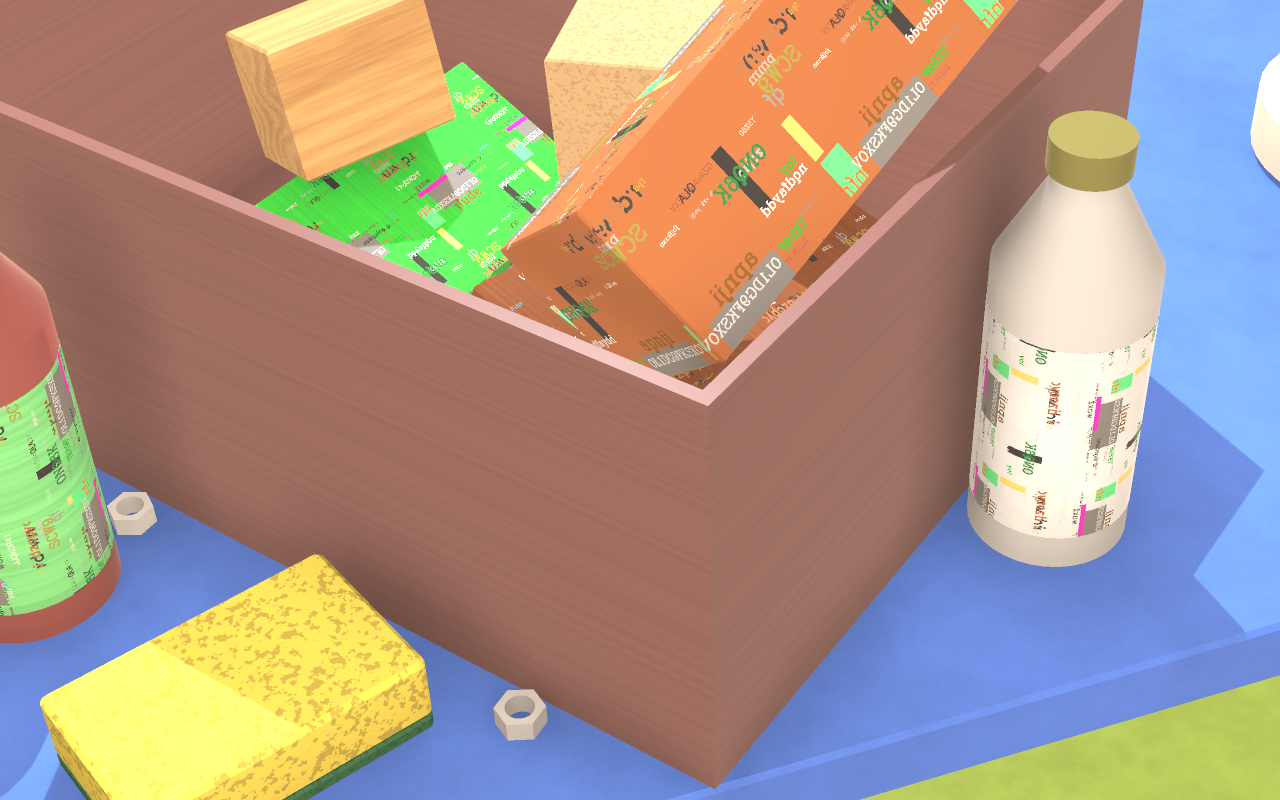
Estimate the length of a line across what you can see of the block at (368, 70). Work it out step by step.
True span ≈ 8.3 cm
Edge pixels: (250, 110), (436, 48)
Apparent span = √((436 − 250)² + (110 − 48)²) = 196 px
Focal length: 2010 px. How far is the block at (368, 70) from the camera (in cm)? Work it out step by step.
Depth = focal length × true span / apparent span = 2010 × 8.3 / 196 = 85.1 cm
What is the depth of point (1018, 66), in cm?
80.9
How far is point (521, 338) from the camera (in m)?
0.607
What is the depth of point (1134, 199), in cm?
68.4
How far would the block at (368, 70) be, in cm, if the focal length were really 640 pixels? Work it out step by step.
Depth = focal length × true span / apparent span = 640 × 8.3 / 196 = 27.1 cm
